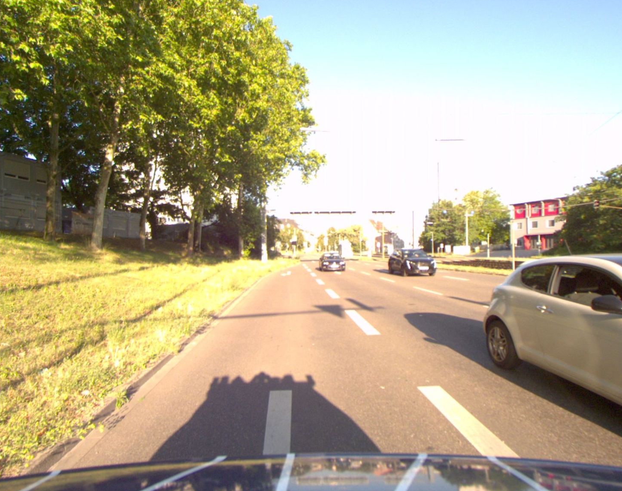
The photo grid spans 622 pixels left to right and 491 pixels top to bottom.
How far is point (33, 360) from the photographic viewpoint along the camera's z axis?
5462mm

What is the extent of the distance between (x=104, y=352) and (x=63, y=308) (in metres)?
3.45

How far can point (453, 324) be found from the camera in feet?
28.5

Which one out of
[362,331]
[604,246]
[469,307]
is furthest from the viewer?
[604,246]

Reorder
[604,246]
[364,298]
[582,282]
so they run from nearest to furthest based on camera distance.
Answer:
[582,282], [364,298], [604,246]

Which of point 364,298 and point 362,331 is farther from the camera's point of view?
point 364,298

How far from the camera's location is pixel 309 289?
17.3m

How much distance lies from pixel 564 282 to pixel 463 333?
12.6 feet

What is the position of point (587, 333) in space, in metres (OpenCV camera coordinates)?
(2.44, 0.79, 3.59)

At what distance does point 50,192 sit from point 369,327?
2619 centimetres

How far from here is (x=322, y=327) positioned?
8.76 meters

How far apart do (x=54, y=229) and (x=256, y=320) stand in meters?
23.0

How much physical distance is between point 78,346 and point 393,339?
18.3ft

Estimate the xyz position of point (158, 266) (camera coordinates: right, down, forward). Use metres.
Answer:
(-8.69, 1.21, 21.45)

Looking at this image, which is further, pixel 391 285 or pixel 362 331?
pixel 391 285

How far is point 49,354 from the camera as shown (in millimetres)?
5855

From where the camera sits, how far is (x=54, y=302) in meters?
8.82

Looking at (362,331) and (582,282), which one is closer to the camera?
(582,282)

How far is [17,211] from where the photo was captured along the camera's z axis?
90.6 feet

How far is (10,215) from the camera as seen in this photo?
89.0ft

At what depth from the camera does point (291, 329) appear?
8.50 meters

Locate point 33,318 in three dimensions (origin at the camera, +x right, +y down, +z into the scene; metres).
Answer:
(-5.51, 1.44, 7.37)

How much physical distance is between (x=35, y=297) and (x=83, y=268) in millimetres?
5770
